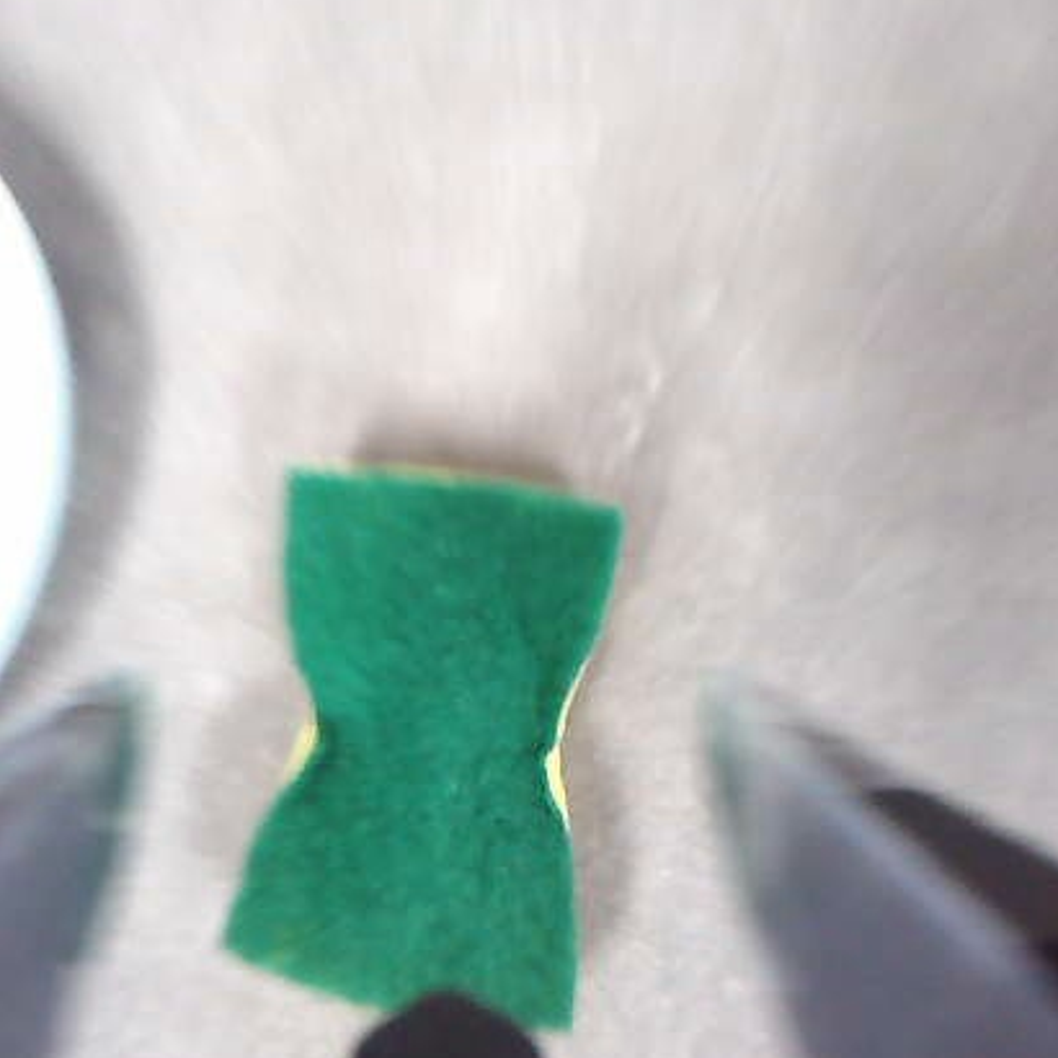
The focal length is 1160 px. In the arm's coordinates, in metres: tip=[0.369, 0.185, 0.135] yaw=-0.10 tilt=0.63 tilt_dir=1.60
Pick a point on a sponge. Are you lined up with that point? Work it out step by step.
Sponge: pixel (411, 868)
Spot straight below the gripper: (463, 725)
Offset right in the image ≈ -0.010 m
Offset up in the image ≈ -0.025 m
Image right, in the arm's axes = (cos(yaw), sin(yaw)) = (cos(-0.10), sin(-0.10)) = (0.995, -0.100)
Image up, in the arm's axes = (-sin(yaw), cos(yaw)) = (0.100, 0.995)
Move = offset right * image right + offset up * image up = -0.010 * (0.995, -0.100) + (-0.025) * (0.100, 0.995) = (-0.012, -0.024) m
Goal = tip + move = (0.369, 0.185) + (-0.012, -0.024) = (0.357, 0.161) m
Distance to move = sqrt((-0.012)^2 + (-0.024)^2) = 0.027 m
Lined up (within 0.02 m)? 0.027 >= 0.02, so no
